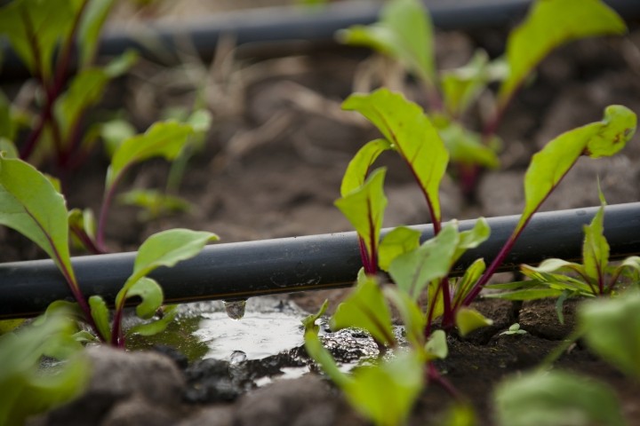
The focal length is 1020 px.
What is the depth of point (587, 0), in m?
0.478
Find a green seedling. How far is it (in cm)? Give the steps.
Location: (436, 251)
Opposite edges: (335, 382), (607, 107)
Size in pixels = sqrt((607 - 335)^2 + (382 - 107)^2) = 387 px
Actual size: about 12.8 cm
Depth = focal length * actual size / size in pixels = 1020 * 12.8 / 387 = 33.7 cm
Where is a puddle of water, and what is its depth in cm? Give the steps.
Location: (249, 335)
Opposite edges: (194, 335), (301, 332)
Size in pixels = sqrt((301 - 194)^2 + (335 - 332)^2) = 107 px
Actual size: about 4.0 cm
Depth = focal length * actual size / size in pixels = 1020 * 4.0 / 107 = 38.1 cm
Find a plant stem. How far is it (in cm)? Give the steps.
Location: (443, 382)
Opposite edges: (428, 367), (463, 400)
Size in pixels = sqrt((463 - 428)^2 + (400 - 367)^2) = 48 px
Actual size: about 1.5 cm
Depth = focal length * actual size / size in pixels = 1020 * 1.5 / 48 = 31.9 cm
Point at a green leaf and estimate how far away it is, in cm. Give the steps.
Location: (408, 138)
Opposite edges: (372, 92), (440, 218)
Size in pixels = sqrt((440 - 372)^2 + (218 - 92)^2) = 143 px
Actual size: about 4.9 cm
Depth = focal length * actual size / size in pixels = 1020 * 4.9 / 143 = 35.0 cm
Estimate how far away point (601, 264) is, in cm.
34.5
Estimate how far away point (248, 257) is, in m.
0.362
